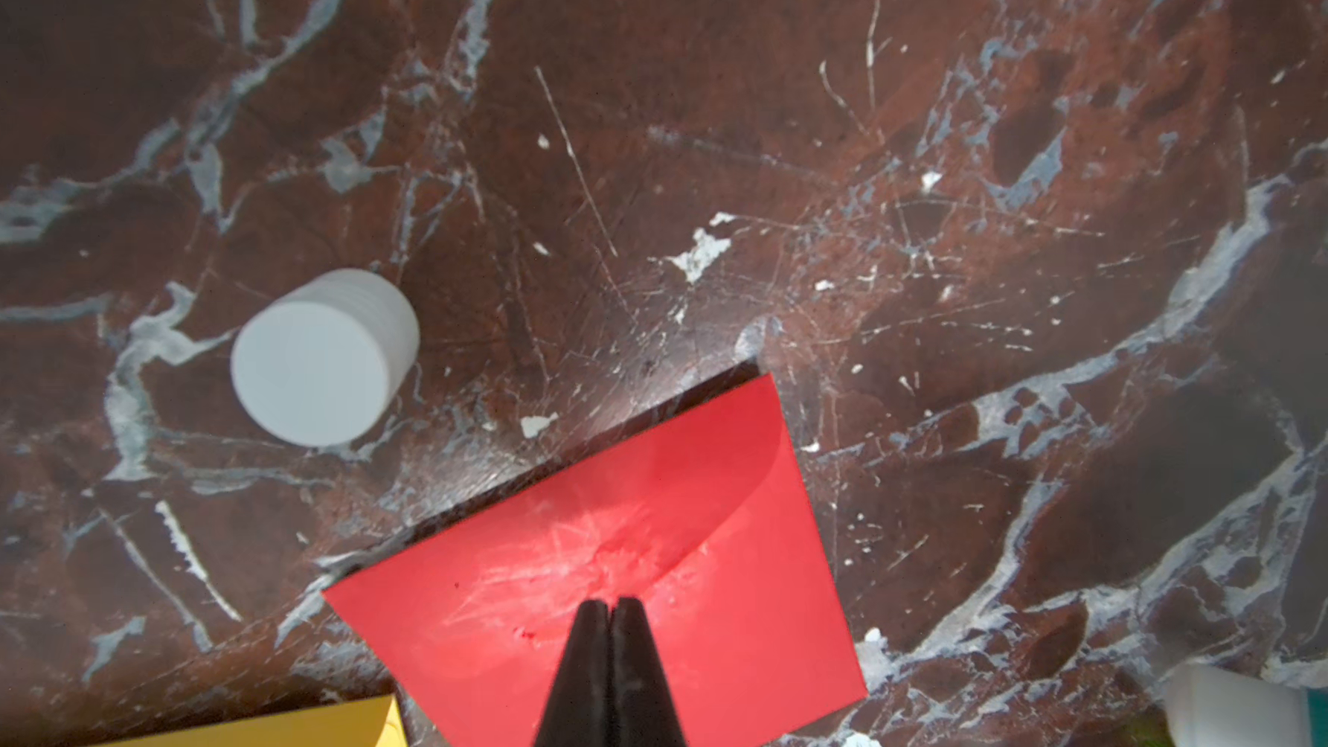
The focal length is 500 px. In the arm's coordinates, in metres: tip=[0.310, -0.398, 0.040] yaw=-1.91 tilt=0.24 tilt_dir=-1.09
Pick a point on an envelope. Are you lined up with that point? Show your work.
Envelope: pixel (675, 521)
Spot straight below the gripper: (593, 532)
Offset right in the picture ≈ 0.020 m
Offset up in the picture ≈ 0.001 m
Picture right, in the arm's axes = (cos(yaw), sin(yaw)) = (cos(-1.91), sin(-1.91)) = (-0.333, -0.943)
Picture up, in the arm's axes = (-sin(yaw), cos(yaw)) = (0.943, -0.333)
Move = offset right · picture right + offset up · picture up = 0.020 · (-0.333, -0.943) + 0.001 · (0.943, -0.333) = (-0.006, -0.019) m
Goal = tip + move = (0.310, -0.398) + (-0.006, -0.019) = (0.304, -0.417) m
Distance to move = √((-0.006)² + (-0.019)²) = 0.01992 m
Lined up (within 0.02 m)? 0.01992 < 0.02, so yes
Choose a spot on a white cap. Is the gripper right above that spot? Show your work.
White cap: pixel (324, 354)
Spot straight below the gripper: (593, 532)
Offset right in the picture ≈ -0.045 m
Offset up in the picture ≈ 0.051 m
Picture right, in the arm's axes = (cos(yaw), sin(yaw)) = (cos(-1.91), sin(-1.91)) = (-0.333, -0.943)
Picture up, in the arm's axes = (-sin(yaw), cos(yaw)) = (0.943, -0.333)
Move = offset right · picture right + offset up · picture up = -0.045 · (-0.333, -0.943) + 0.051 · (0.943, -0.333) = (0.063, 0.025) m
Goal = tip + move = (0.310, -0.398) + (0.063, 0.025) = (0.373, -0.373) m
Distance to move = √(0.063² + 0.025²) = 0.068 m
Lined up (within 0.02 m)? 0.068 ≥ 0.02, so no
